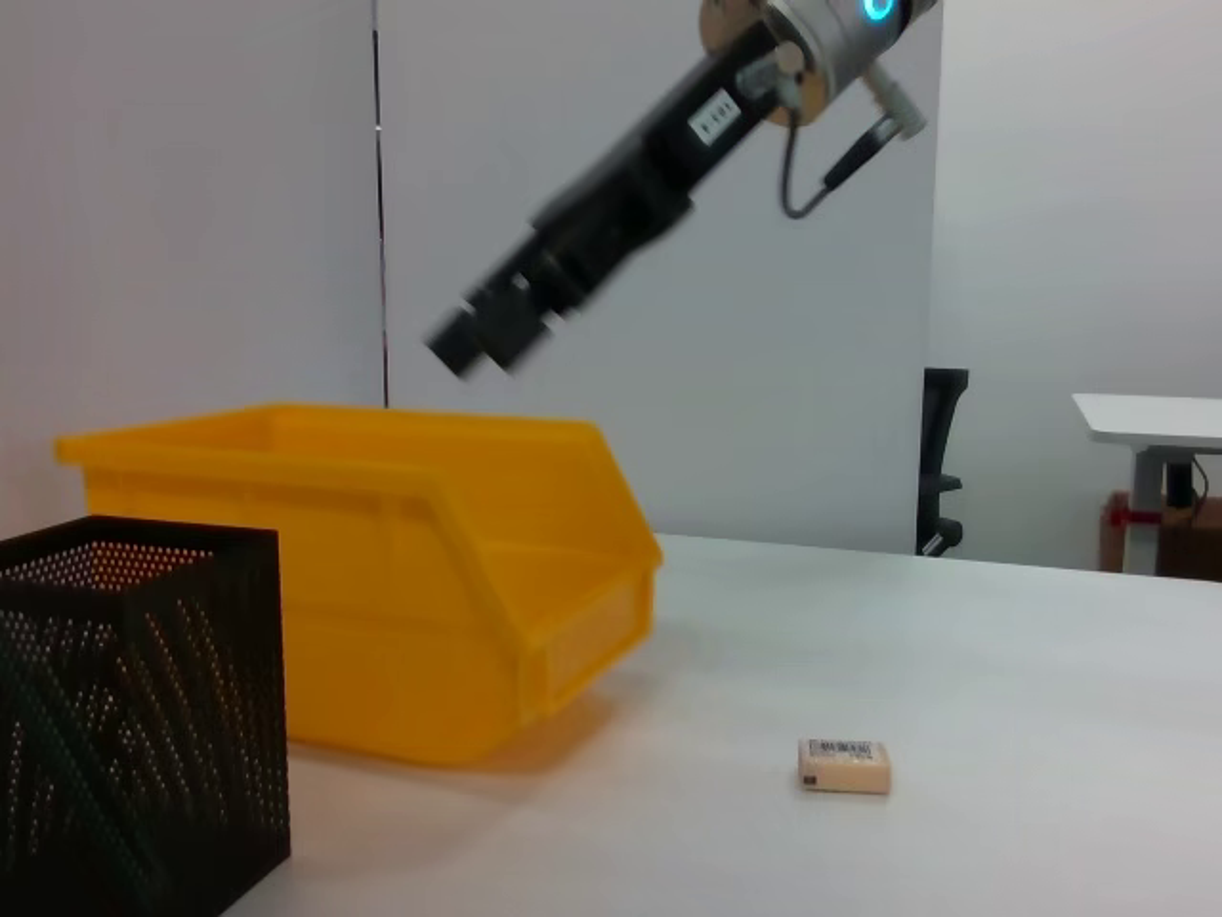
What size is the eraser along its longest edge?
It comes to about 3.3 centimeters.
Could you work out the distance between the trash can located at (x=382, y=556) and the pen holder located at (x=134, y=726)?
My estimate is 12.7 centimeters.
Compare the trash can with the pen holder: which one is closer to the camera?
Going with the pen holder.
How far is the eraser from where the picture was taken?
The depth is 43.3 centimeters.
